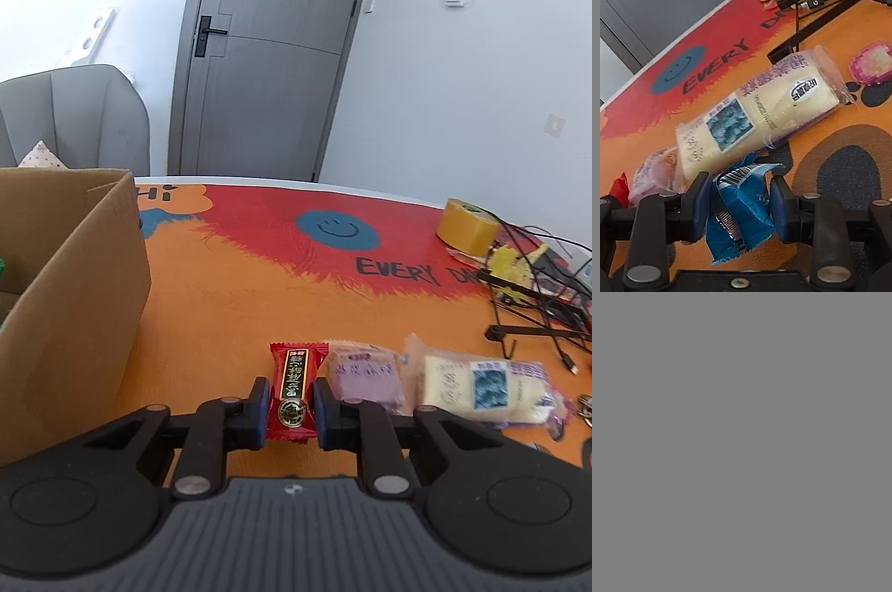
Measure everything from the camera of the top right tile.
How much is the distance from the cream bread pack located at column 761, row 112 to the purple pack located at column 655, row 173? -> About 9.4 cm.
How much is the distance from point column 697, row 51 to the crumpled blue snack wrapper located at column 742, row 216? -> About 33.5 cm.
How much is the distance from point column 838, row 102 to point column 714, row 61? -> About 20.4 cm.
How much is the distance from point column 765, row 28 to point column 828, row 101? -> About 18.7 cm.
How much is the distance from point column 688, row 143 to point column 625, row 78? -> About 181.3 cm.
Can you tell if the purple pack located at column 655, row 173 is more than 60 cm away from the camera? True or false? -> False.
